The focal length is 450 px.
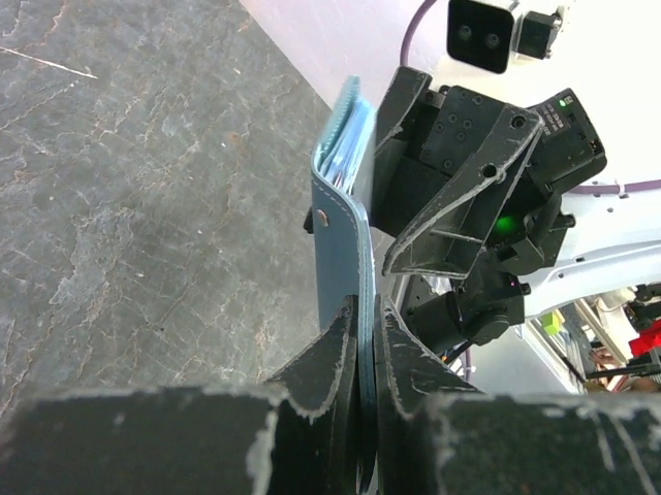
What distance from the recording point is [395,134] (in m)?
0.26

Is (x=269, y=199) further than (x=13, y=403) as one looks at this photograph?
Yes

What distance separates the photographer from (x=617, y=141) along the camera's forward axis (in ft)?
2.10

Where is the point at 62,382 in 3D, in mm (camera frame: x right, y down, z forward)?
(-152, 77, 267)

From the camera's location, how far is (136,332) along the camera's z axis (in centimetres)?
31.2

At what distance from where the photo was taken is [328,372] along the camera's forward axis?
0.08 metres

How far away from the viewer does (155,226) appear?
365 millimetres

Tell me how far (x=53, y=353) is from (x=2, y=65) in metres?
0.22

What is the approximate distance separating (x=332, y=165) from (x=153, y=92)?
354mm

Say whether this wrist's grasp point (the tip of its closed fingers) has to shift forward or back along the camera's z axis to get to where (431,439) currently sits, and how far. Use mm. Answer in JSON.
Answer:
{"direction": "back", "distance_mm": 117}

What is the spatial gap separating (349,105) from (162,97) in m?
0.33

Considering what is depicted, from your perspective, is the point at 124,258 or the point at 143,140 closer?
the point at 124,258

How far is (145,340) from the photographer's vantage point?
0.31 m

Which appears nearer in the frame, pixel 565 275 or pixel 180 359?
pixel 180 359

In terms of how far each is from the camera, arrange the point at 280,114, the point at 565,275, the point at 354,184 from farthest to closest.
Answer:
the point at 280,114 > the point at 565,275 > the point at 354,184

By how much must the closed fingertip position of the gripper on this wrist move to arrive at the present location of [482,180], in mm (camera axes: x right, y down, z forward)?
(68, -54, 79)

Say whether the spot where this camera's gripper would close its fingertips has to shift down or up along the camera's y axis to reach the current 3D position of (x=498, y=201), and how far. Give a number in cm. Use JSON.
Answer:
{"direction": "up", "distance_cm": 4.5}

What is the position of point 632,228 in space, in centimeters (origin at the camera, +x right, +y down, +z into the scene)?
(26.9, -1.7, 37.3)

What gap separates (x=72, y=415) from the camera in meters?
0.04

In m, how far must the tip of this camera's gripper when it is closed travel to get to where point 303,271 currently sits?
0.32

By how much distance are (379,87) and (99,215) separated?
0.50m

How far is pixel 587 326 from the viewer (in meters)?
1.27

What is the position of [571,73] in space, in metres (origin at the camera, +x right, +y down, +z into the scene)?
(0.346, -0.250, 0.608)

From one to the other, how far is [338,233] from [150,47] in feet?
1.38

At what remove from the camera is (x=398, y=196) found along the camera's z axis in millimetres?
284

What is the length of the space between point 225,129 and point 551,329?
2.690 feet

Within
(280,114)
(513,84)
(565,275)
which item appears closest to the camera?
(565,275)
